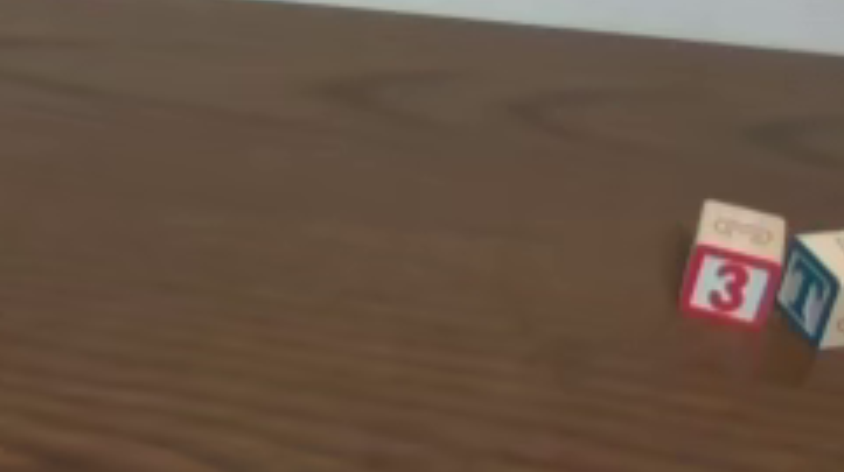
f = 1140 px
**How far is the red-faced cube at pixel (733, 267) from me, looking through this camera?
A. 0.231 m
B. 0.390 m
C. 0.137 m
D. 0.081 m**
B

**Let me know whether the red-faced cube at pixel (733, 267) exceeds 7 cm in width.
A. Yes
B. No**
B

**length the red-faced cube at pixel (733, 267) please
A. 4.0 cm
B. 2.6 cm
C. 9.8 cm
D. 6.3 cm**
A

